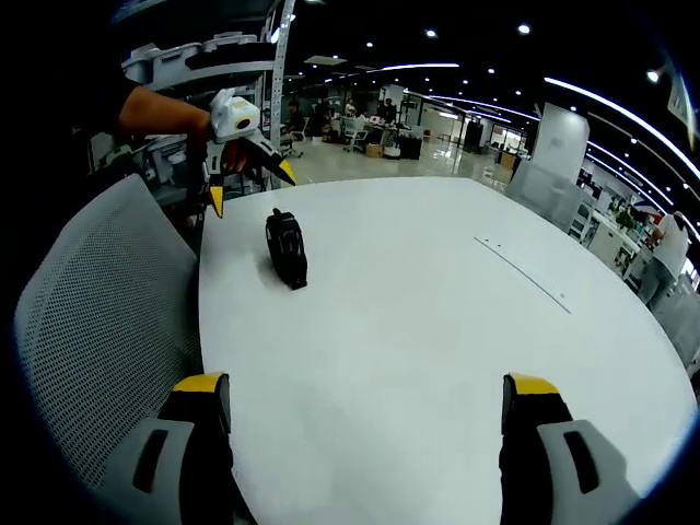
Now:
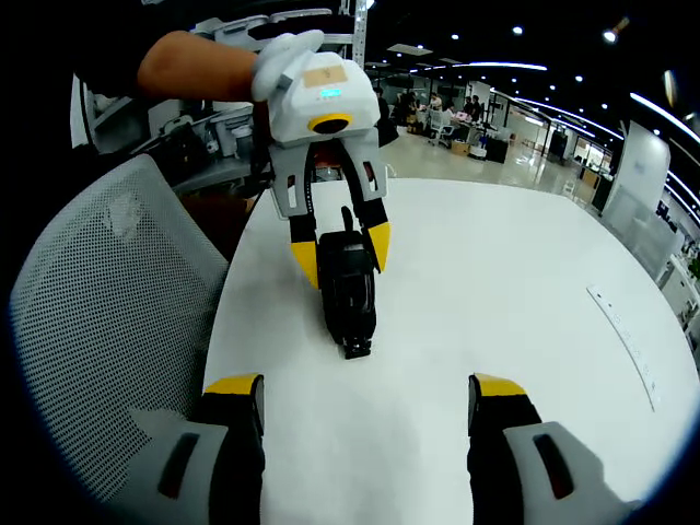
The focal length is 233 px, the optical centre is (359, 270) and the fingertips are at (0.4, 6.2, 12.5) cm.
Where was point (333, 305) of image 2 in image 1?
[280, 255]
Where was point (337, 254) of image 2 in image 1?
[278, 223]
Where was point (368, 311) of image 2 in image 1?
[301, 254]
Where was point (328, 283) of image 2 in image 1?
[277, 245]
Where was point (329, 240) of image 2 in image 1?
[272, 218]
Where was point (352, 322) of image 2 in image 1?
[293, 264]
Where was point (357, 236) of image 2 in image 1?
[288, 214]
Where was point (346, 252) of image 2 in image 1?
[283, 221]
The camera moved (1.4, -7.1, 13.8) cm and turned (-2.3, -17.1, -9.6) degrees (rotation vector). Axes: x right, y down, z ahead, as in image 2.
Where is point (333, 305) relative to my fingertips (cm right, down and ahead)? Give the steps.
In image 1: (280, 255)
Lens distortion: small
Corrected for the turn = (280, 255) rotated by (2.3, 17.1, 9.6) degrees = (356, 240)
Disparity in y = 240 − 305 = -65 px
Pixels from centre = 240 − 270 = -30 px
Depth = (focal length × move down − pixels from centre × move ahead) ÷ disparity = (233 × (-7.1) − (-30) × 13.8) ÷ (-65) = (-1654.3 − (-414)) ÷ (-65) = -1240.3 ÷ (-65) = 19.1 cm
Right of the camera = (x − centre x) × depth ÷ focal length = (333 − 359) × 19.1 ÷ 233 = -2.1 cm
Down from the camera = (y − centre y) × depth ÷ focal length = (305 − 270) × 19.1 ÷ 233 = 2.9 cm
Offset = (right, down, depth) − fingertips = (-2.1, 2.9, 19.1) − (0.4, 6.2, 12.5) = (-2.5, -3.3, 6.6) cm
Is that point where the fingertips would close? no
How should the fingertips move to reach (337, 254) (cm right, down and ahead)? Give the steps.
In image 1: (278, 223)
Lens distortion: too large to triangulate
Depth ≈ 18.6 cm
Right of the camera = (x − centre x) × depth ÷ focal length = (337 − 359) × 18.6 ÷ 233 = -1.8 cm
Down from the camera = (y − centre y) × depth ÷ focal length = (254 − 270) × 18.6 ÷ 233 = -1.3 cm
Offset = (right, down, depth) − fingertips = (-1.8, -1.3, 18.6) − (0.4, 6.2, 12.5) = (-2.2, -7.5, 6.1) cm
Is that point where the fingertips would close? no
